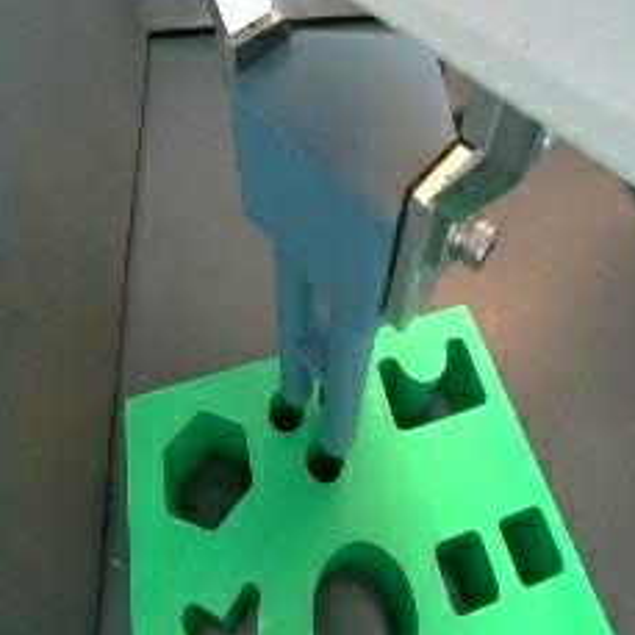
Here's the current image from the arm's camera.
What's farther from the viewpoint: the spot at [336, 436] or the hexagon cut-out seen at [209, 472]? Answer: hexagon cut-out seen at [209, 472]
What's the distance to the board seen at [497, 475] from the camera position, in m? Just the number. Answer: 0.255
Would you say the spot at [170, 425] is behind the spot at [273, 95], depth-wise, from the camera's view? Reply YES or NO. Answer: YES
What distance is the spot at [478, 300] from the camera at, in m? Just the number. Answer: 0.373
